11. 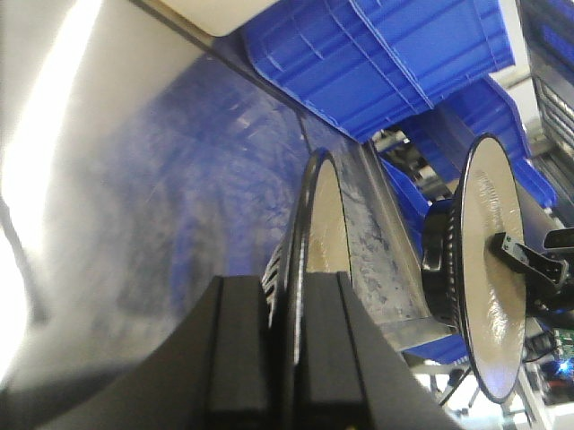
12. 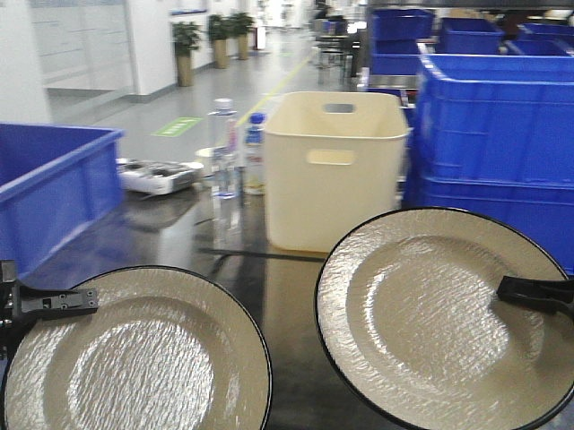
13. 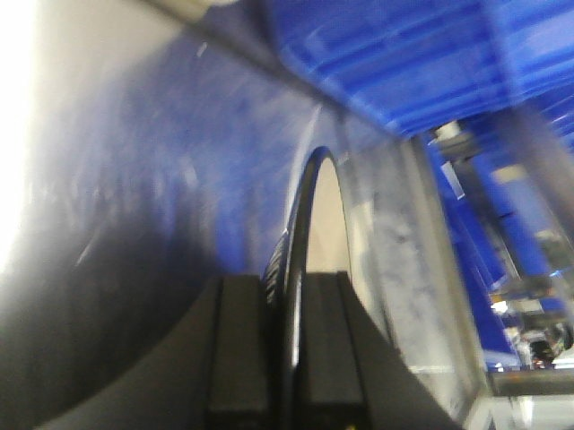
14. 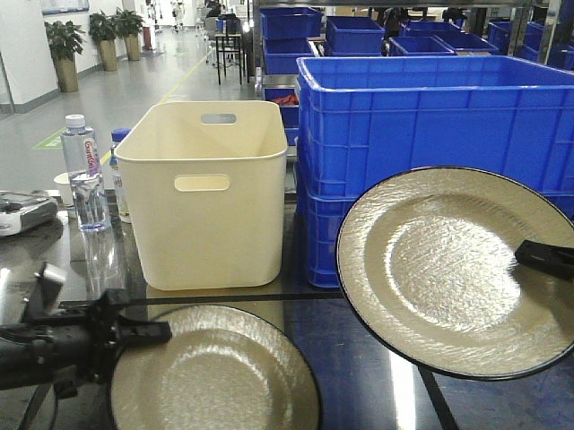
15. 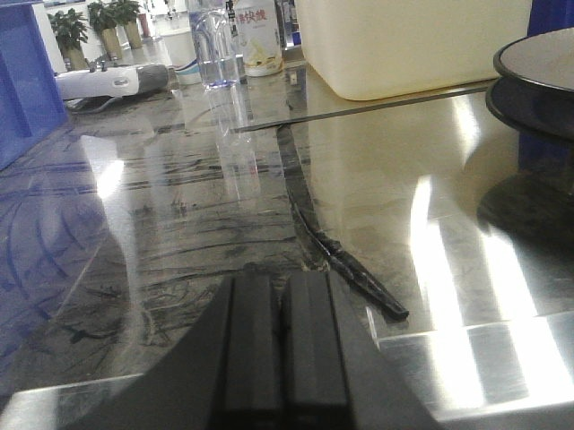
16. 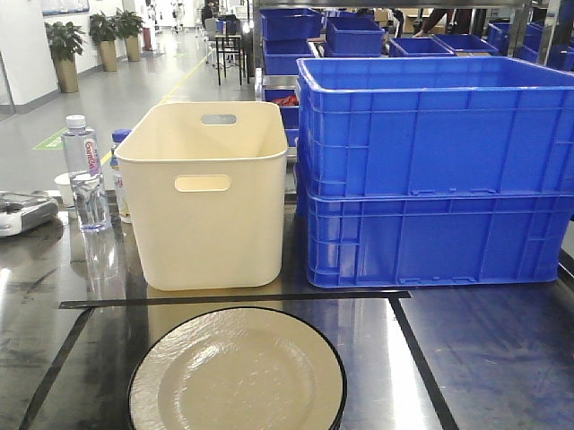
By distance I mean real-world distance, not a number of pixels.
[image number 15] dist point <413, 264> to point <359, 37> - 0.304 m
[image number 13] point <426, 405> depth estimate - 0.069 m
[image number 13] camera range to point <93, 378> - 0.170 m
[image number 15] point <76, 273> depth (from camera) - 0.278 m
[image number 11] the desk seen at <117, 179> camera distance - 0.343 m
